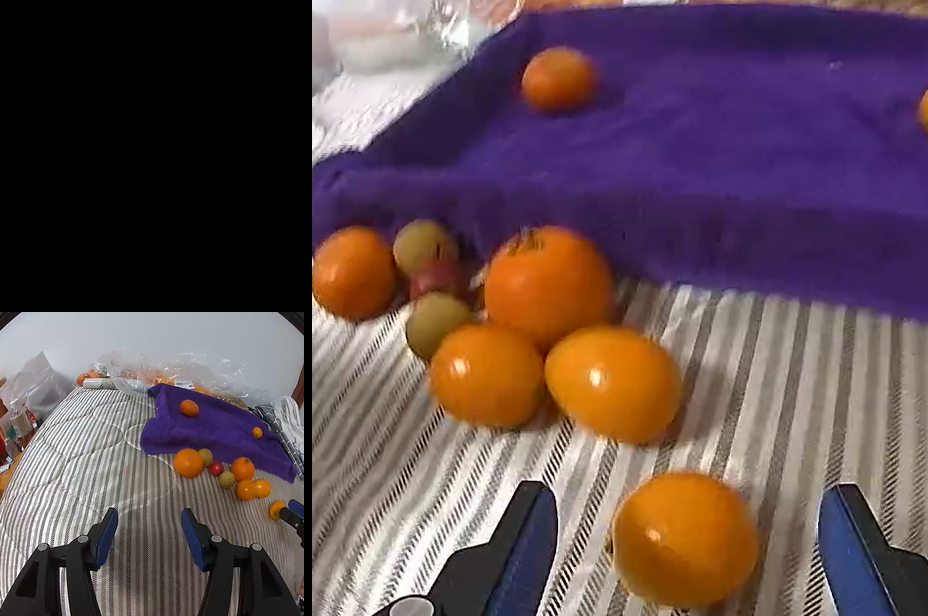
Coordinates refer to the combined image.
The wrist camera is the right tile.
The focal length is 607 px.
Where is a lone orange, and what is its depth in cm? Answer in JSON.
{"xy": [686, 538], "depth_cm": 12.7}
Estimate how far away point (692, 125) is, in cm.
28.5
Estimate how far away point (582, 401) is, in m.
0.163
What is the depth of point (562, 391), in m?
0.167
